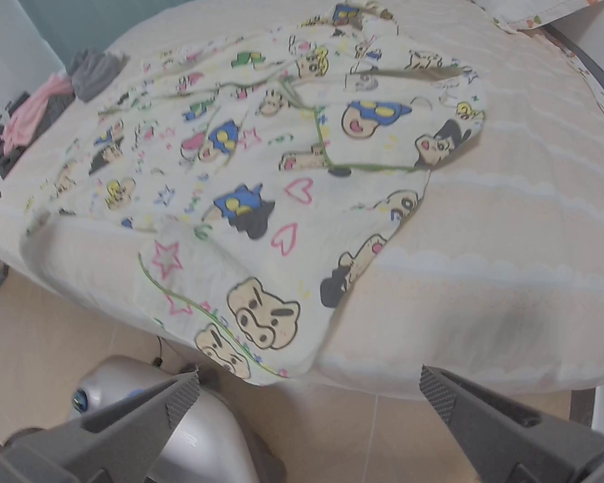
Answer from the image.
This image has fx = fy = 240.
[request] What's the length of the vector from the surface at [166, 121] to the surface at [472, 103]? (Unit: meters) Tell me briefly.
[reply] Around 0.349 metres.
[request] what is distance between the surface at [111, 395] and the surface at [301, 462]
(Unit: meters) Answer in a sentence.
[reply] I'd say 0.387 metres.
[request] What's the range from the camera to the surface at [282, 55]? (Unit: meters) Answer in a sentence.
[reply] The surface at [282, 55] sits about 0.267 metres away.
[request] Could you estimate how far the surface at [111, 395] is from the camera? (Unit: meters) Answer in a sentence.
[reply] It's about 0.306 metres away.
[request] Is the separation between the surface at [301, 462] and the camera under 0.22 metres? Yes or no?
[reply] No.
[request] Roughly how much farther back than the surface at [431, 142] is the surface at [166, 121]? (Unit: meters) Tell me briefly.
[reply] Looks like 0.077 metres.
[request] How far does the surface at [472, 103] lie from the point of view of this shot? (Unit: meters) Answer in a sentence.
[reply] That's 0.196 metres.
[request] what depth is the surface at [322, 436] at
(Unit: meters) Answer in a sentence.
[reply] The camera is 0.372 metres from the surface at [322, 436].
